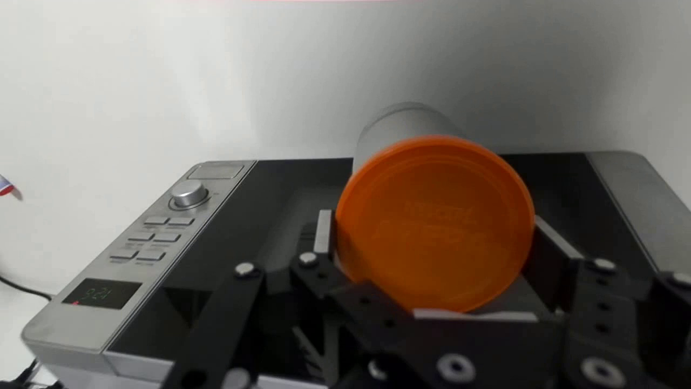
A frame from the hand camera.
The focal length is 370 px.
pixel (638, 191) range from camera - 283 millimeters
pixel (44, 29) range from camera - 400 millimeters
pixel (407, 41) range from camera - 323 millimeters
pixel (671, 40) range from camera - 281 millimeters
pixel (480, 230) range from camera - 146 millimeters
pixel (422, 85) range from camera - 341 millimeters
estimated 3D distance, pixel (480, 230) to pixel (407, 41) - 230 millimeters
estimated depth of pixel (339, 51) - 341 millimeters
